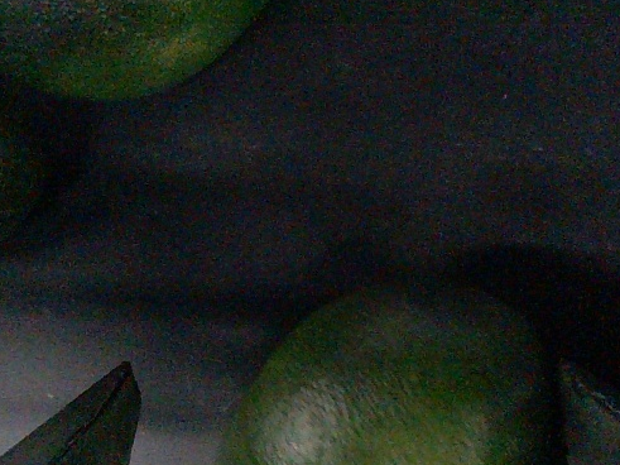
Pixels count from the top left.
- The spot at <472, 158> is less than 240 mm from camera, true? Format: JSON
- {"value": true}
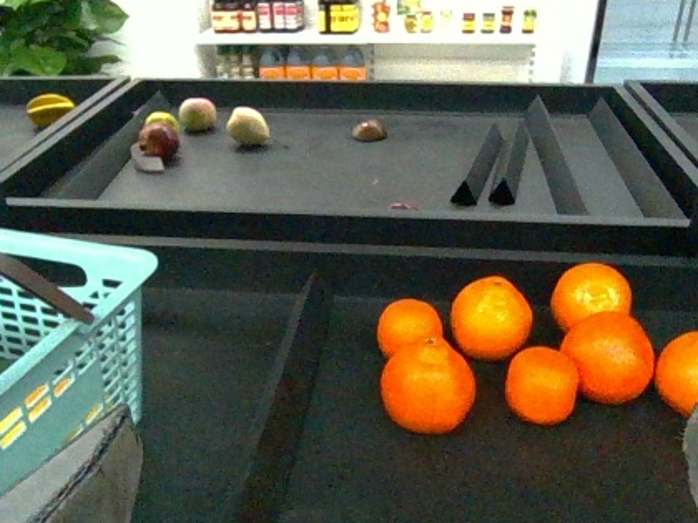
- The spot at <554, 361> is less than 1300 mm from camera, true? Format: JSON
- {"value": true}
